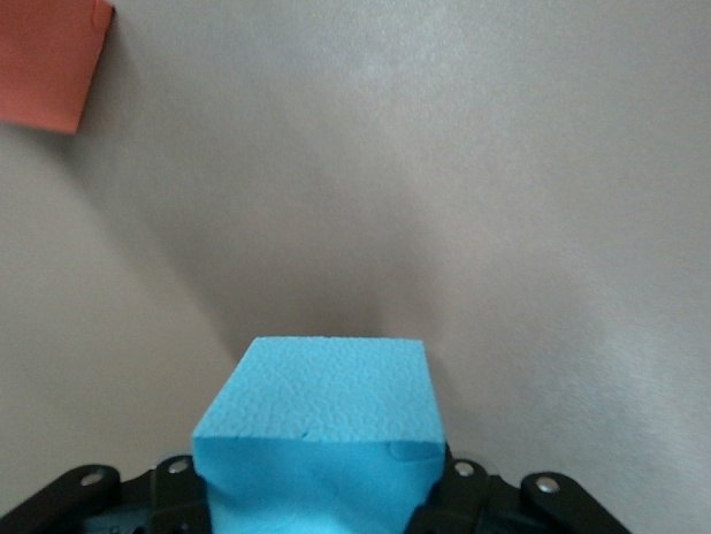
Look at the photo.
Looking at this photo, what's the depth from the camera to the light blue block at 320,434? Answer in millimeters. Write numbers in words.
one hundred three millimetres
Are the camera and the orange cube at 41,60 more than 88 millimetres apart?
yes
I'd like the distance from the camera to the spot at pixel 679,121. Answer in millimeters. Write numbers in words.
one hundred fifty-nine millimetres
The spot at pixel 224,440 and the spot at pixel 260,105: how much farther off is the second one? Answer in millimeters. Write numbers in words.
eighty-three millimetres
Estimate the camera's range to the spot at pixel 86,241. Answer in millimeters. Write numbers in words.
two hundred fourteen millimetres
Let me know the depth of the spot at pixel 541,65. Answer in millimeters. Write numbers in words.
one hundred sixty-five millimetres
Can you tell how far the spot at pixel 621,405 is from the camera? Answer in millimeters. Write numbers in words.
one hundred eighty-one millimetres
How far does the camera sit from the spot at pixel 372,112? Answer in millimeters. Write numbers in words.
one hundred seventy-nine millimetres
